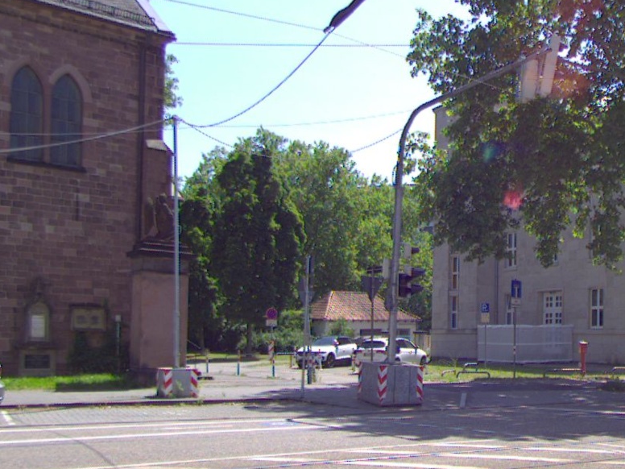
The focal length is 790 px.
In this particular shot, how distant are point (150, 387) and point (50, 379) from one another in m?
3.04

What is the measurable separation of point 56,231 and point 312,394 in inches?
345

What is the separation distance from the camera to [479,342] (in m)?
40.9

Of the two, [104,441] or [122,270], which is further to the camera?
[122,270]

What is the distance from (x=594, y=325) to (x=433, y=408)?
24.2 metres

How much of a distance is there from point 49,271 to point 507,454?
16377mm

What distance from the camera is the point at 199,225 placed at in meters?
62.3

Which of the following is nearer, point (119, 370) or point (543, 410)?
point (543, 410)

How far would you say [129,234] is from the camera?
2397 centimetres

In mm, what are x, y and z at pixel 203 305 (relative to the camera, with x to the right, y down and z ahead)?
(-7991, 5281, 62541)

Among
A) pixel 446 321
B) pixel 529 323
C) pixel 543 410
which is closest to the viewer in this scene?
pixel 543 410

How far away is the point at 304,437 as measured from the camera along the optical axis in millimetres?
11642

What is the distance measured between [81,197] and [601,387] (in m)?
15.4

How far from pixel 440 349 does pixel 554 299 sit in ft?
30.1

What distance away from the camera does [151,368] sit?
60.9 ft

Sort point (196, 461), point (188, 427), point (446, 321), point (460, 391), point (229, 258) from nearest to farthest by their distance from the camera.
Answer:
point (196, 461) → point (188, 427) → point (460, 391) → point (446, 321) → point (229, 258)

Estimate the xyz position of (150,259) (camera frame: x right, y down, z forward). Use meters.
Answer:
(-3.98, 0.67, 21.31)

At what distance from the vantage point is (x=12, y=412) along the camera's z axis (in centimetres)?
1577

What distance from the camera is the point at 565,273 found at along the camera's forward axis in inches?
1596

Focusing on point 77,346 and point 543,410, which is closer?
point 543,410

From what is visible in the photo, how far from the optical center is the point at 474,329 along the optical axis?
41.7m

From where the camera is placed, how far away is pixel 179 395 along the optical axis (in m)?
18.0

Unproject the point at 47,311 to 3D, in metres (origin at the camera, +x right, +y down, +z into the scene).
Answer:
(-6.86, 2.05, 22.75)
